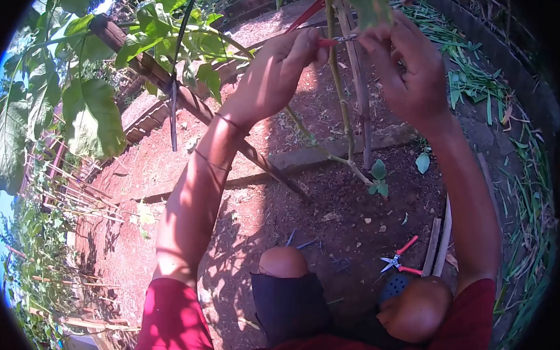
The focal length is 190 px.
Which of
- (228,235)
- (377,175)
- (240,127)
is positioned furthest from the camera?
(228,235)

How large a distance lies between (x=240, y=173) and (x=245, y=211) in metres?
0.179

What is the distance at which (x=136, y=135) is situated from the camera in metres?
1.818

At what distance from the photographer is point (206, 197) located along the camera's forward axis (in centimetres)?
23.0

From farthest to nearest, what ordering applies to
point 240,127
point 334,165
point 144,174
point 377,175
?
point 144,174, point 334,165, point 377,175, point 240,127

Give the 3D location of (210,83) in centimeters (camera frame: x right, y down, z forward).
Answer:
(-15.1, -20.0, 36.6)

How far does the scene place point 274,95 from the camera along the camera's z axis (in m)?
0.179

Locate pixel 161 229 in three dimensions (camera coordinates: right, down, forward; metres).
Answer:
(-0.167, 0.077, 0.226)

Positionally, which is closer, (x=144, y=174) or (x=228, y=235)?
(x=228, y=235)

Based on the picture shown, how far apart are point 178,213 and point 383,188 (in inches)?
18.82

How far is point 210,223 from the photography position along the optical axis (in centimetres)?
25.4

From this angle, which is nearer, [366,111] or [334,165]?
[366,111]

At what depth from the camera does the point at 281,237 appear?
0.765m

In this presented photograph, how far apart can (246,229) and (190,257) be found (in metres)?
0.613

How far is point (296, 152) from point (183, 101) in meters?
0.584

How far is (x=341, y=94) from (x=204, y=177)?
0.262 meters

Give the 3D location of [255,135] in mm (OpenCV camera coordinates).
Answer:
(-145, -239, 1129)

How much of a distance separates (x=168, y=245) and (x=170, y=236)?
1.9 cm

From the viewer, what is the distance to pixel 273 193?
847 mm

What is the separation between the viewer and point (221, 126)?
0.192 meters

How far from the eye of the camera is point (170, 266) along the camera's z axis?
219 mm

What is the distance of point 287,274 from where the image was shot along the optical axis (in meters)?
0.365
